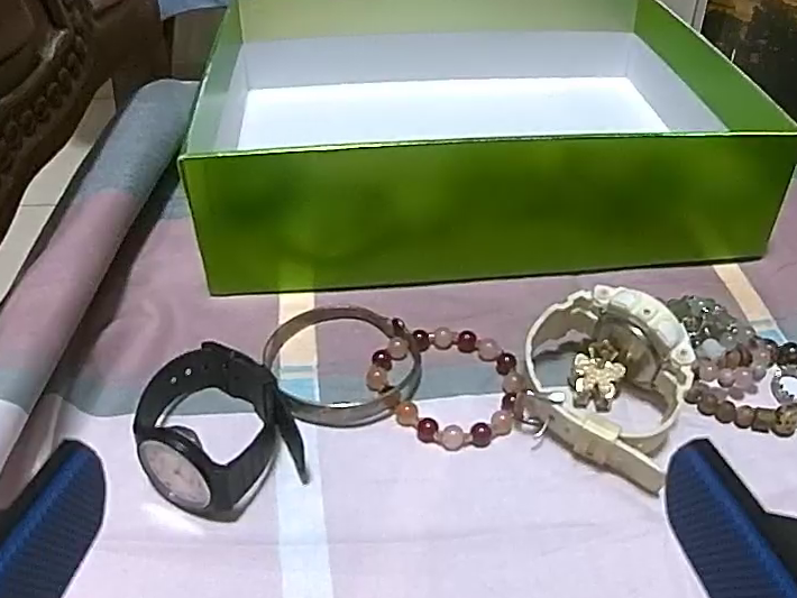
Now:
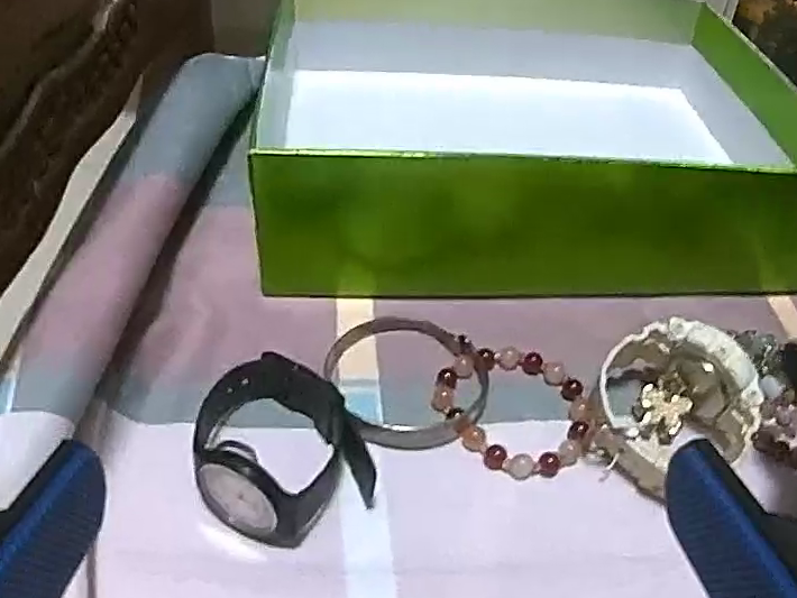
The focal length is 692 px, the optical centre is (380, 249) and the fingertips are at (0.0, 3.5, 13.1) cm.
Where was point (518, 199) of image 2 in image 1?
[451, 186]
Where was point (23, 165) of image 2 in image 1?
out of view
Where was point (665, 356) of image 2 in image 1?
[593, 323]
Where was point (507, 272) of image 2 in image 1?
[444, 258]
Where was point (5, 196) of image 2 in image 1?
out of view
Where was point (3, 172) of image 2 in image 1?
out of view
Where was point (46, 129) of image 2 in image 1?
out of view
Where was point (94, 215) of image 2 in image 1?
[51, 234]
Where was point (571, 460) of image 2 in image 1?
[504, 430]
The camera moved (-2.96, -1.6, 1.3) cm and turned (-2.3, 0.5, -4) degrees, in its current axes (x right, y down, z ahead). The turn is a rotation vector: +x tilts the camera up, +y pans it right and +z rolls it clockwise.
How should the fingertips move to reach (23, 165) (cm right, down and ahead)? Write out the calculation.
Same point in image 1: out of view, so can't triangulate
Depth by eye ≈ 20.6 cm
Right of the camera ≈ -11.8 cm
Down from the camera ≈ -2.8 cm
Offset = (right, down, depth) − fingertips = (-11.8, -2.8, 20.6) − (0.0, 3.5, 13.1) = (-11.8, -6.3, 7.5) cm
Between the fingers? no
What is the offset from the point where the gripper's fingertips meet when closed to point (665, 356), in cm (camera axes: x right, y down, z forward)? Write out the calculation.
Same point in image 1: (593, 323)
Lens distortion: too large to triangulate
Depth by eye ≈ 24.0 cm
Right of the camera ≈ 10.6 cm
Down from the camera ≈ 4.0 cm
Offset = (right, down, depth) − fingertips = (10.6, 4.0, 24.0) − (0.0, 3.5, 13.1) = (10.6, 0.5, 10.9) cm
Between the fingers? no
